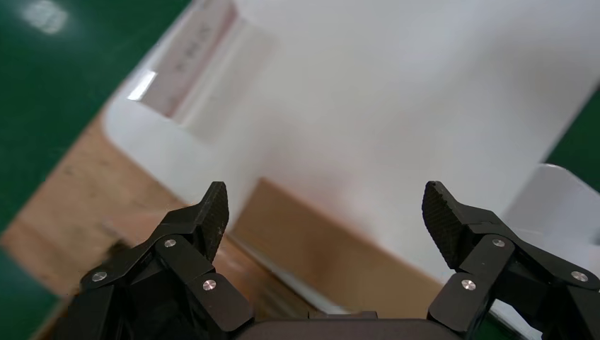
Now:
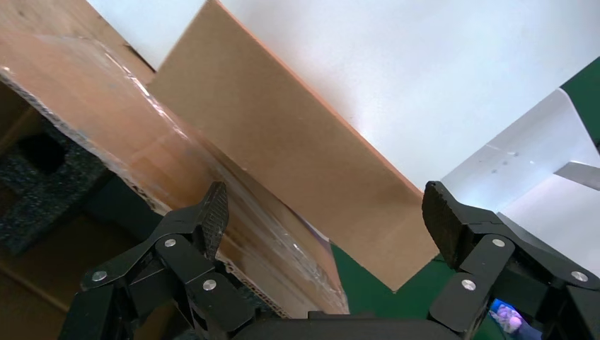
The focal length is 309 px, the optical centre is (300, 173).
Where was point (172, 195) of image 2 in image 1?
hidden
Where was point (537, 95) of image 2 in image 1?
[516, 176]
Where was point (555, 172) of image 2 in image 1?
[590, 239]
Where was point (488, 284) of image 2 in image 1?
on the gripper
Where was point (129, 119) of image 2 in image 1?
hidden
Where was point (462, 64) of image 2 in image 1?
[442, 165]
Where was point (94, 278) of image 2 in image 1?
on the gripper
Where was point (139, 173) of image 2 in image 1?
hidden
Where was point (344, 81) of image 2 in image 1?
[350, 197]
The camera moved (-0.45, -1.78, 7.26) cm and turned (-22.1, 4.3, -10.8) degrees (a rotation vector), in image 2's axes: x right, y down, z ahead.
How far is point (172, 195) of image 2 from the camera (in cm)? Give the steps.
In image 1: hidden, so can't triangulate
Estimated depth ~ 22.0 cm
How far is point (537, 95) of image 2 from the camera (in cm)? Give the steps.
In image 1: (516, 176)
Lens distortion: small
Without the rotation = (516, 176) rotated by (22.1, -4.3, 10.8) degrees = (499, 95)
Shift in x = 499 - 537 = -38 px
Pixels from centre = 499 - 300 = 199 px
Depth = (focal length * move right - pixels from centre * move ahead) / shift = (309 * (-0.45) - 199 * 7.26) / (-38) = (-139.05 - 1444.74) / (-38) = -1583.79 / (-38) = 41.7 cm
